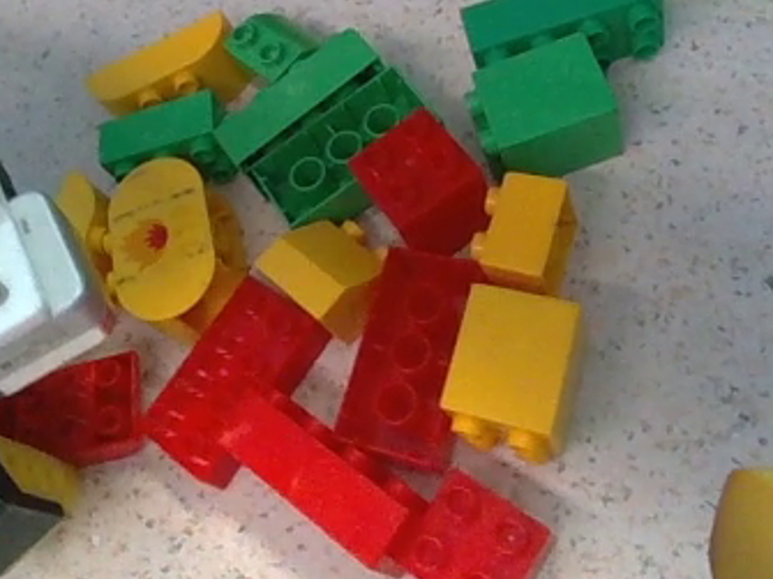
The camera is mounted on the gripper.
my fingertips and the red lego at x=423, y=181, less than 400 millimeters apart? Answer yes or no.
Yes.
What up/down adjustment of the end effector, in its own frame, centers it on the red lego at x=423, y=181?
51 millimeters down.
